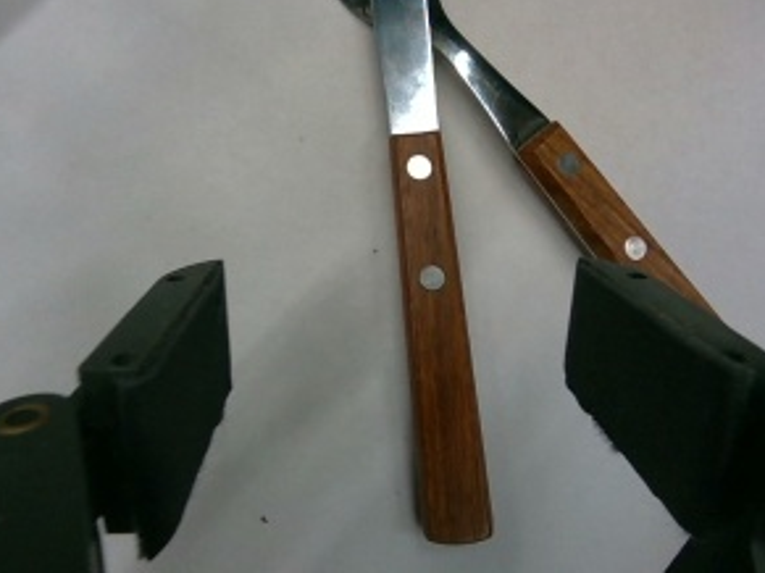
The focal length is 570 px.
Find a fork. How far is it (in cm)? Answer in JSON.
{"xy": [608, 229], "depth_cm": 14.2}
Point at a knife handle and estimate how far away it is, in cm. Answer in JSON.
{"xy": [453, 495], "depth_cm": 13.2}
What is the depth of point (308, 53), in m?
0.154
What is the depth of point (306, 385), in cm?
14.3
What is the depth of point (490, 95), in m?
0.149
